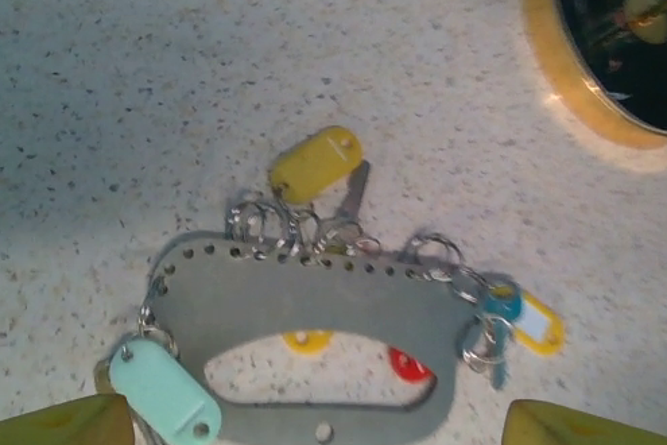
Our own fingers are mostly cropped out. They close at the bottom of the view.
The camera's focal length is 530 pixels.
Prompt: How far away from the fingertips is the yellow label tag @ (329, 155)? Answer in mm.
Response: 162

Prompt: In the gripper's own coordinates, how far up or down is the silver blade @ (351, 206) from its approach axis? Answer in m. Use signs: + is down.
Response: 0.027

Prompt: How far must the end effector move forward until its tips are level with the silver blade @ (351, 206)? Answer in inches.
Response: 6.1

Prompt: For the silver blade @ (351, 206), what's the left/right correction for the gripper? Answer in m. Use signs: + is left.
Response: -0.015

